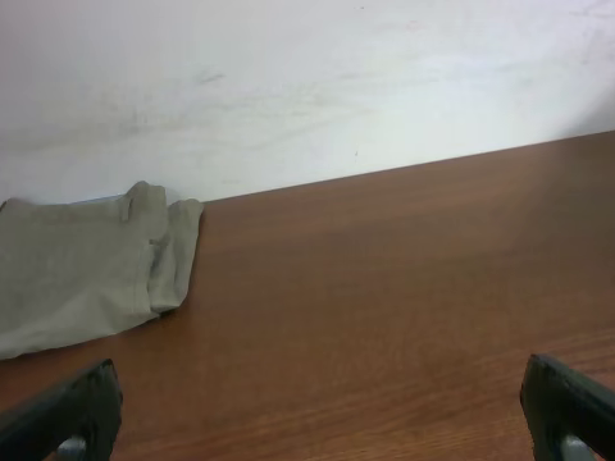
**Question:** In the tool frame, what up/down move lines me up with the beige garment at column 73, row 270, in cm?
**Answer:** Shift 15.4 centimeters down.

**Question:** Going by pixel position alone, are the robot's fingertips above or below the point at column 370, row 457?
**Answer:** In the image, the robot's fingertips are above the point at column 370, row 457.

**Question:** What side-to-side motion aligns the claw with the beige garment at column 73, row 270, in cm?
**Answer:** Close to 26.1 centimeters to the left.

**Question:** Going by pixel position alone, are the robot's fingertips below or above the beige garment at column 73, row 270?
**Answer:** The robot's fingertips appear below the beige garment at column 73, row 270 in the image.

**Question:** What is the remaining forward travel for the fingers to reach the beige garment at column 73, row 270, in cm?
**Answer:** Approximately 29.7 centimeters.

